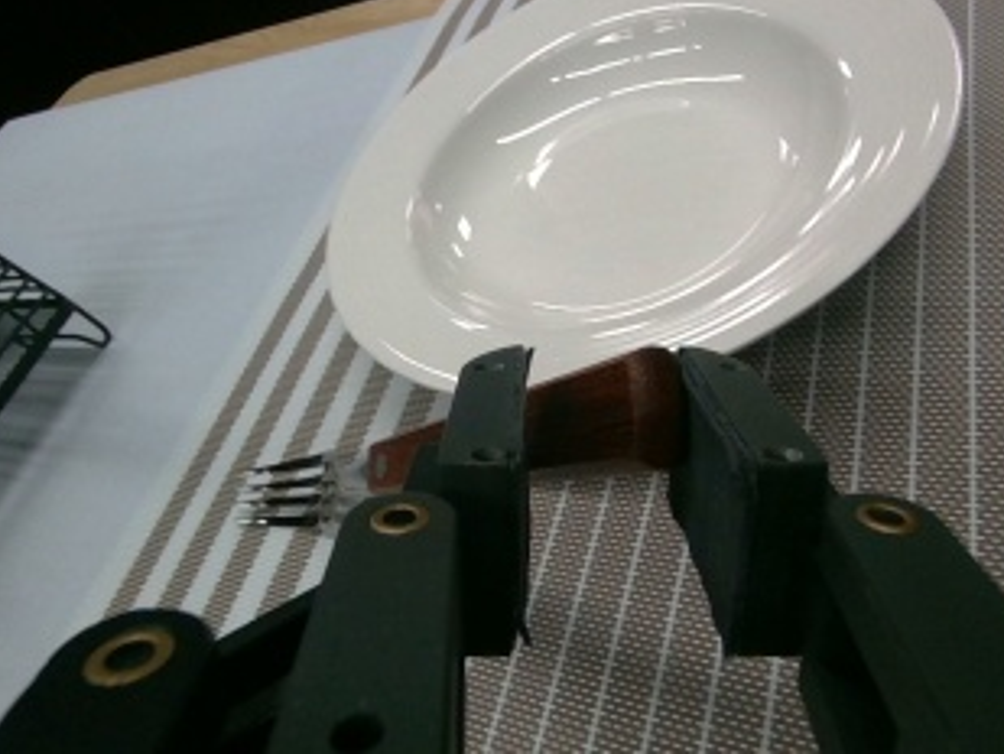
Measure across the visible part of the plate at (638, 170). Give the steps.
True size ≈ 20.8 cm
Edges: (331, 222), (961, 106)
Size in the image = √((961 − 331)² + (222 − 106)²) = 641 px
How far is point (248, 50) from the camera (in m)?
0.565
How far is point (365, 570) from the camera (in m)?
0.064
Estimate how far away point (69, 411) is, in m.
0.333
